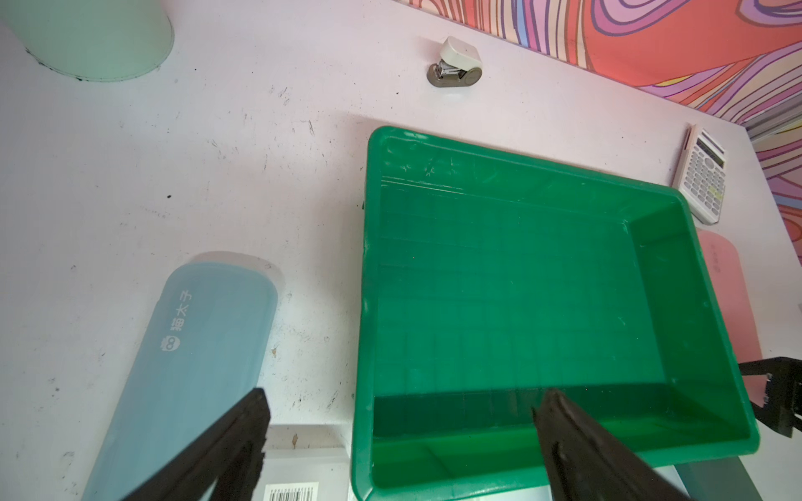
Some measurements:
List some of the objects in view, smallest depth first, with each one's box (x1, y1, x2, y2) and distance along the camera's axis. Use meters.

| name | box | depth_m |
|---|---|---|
| green plastic tray | [352, 127, 759, 501] | 0.289 |
| white calculator | [673, 125, 726, 225] | 0.434 |

